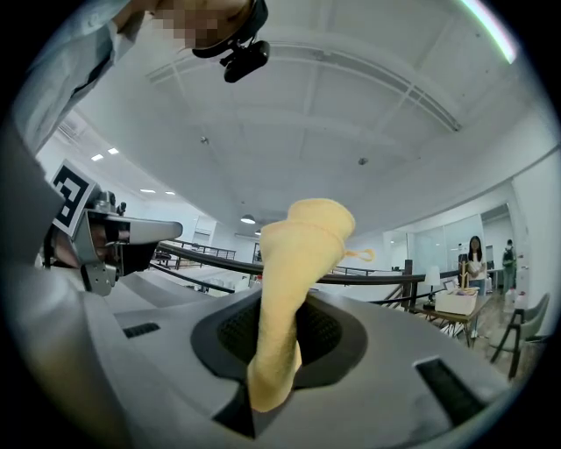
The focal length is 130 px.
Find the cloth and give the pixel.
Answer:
[294,281]

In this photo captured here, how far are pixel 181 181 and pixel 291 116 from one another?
10.142 feet

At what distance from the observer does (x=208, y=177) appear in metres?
3.69

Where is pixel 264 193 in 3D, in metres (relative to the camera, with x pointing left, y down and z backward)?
(0.674, -1.134, -4.967)

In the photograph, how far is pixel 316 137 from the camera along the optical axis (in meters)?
2.44

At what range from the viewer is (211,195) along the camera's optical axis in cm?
423.1

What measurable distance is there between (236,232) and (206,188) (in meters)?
4.29

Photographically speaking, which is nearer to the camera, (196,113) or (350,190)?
(196,113)

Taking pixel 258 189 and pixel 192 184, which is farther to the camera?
pixel 258 189

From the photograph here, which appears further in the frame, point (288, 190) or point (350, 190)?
point (288, 190)

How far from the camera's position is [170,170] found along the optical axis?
2503 mm

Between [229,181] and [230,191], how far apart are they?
0.61m

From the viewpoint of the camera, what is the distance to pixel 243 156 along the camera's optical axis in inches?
128.98

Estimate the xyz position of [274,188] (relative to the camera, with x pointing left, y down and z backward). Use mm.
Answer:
(249, -1221, -4537)

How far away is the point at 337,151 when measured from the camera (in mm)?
2673

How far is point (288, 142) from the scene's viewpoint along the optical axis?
106.03 inches

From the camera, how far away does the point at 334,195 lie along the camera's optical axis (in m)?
4.30

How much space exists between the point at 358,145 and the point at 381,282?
273.0 centimetres
